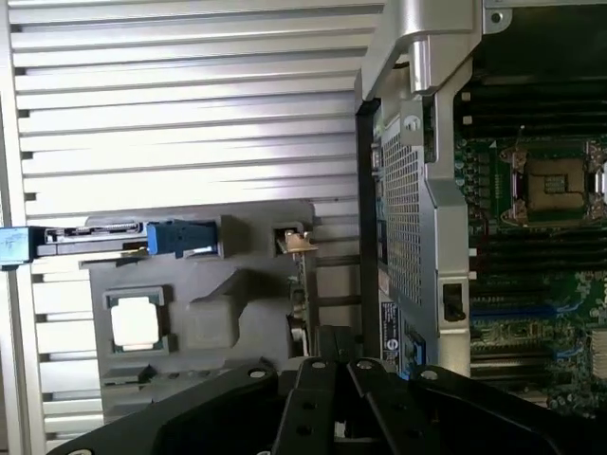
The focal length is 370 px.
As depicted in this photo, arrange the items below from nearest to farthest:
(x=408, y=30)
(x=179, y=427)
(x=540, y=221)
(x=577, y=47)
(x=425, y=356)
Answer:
(x=179, y=427) → (x=408, y=30) → (x=425, y=356) → (x=577, y=47) → (x=540, y=221)

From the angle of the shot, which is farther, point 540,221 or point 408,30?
point 540,221

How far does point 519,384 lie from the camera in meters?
0.346

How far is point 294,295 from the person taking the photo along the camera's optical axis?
0.299 metres

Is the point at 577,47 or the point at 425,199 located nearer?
the point at 425,199

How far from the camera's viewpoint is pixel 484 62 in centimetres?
28.9

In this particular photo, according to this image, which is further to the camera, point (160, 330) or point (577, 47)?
point (160, 330)

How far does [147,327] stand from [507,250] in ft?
1.110

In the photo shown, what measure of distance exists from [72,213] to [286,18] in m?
0.277

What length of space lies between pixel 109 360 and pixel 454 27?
383 millimetres

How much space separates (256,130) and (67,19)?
206 millimetres

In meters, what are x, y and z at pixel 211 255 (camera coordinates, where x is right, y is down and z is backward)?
(-0.085, 0.022, -0.348)

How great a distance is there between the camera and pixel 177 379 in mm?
347

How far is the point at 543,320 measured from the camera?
0.348 meters

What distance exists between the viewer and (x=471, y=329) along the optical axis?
34.8cm

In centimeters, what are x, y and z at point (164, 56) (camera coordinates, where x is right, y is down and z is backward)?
(-13.1, -16.6, -35.0)

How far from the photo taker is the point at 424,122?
0.204 metres

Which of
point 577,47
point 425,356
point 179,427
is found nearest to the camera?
point 179,427

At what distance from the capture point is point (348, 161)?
35.6cm

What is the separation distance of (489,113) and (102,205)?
1.220ft

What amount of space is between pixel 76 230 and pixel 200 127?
18.1 cm

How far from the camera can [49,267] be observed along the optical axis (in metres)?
0.358

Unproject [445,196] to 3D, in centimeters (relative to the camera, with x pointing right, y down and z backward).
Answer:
(7.4, -1.8, -19.3)
